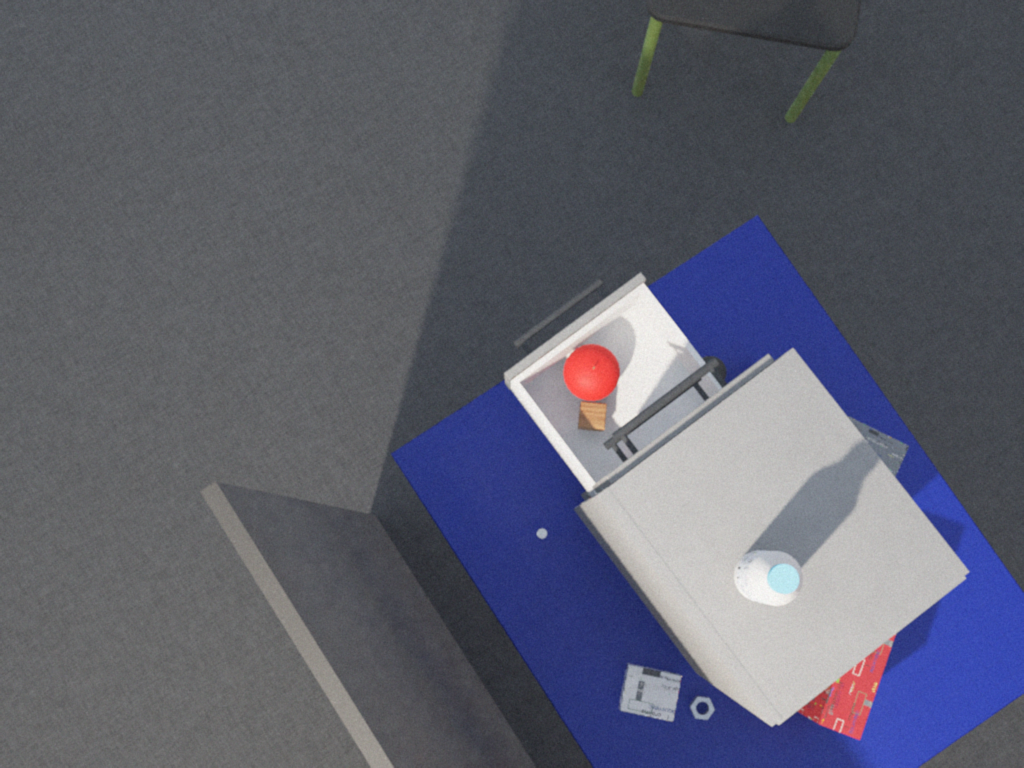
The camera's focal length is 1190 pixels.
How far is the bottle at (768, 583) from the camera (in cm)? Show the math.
Real span ≈ 5.3 cm
Edge pixels: (768, 551), (768, 603)
Span in pixels = 603 − 551 = 52 px
Distance = focal length × real span ÷ span in pixels = 1190 × 5.3 ÷ 52 = 121.3 cm
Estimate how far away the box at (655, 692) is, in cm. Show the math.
Real span ≈ 8.1 cm
Edge pixels: (623, 686), (676, 697)
Span in pixels = √((676 − 623)² + (697 − 686)²) = 54 px
Distance = focal length × real span ÷ span in pixels = 1190 × 8.1 ÷ 54 = 178.5 cm
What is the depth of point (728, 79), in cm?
293.1
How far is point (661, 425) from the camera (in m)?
1.737
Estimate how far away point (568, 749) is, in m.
2.719
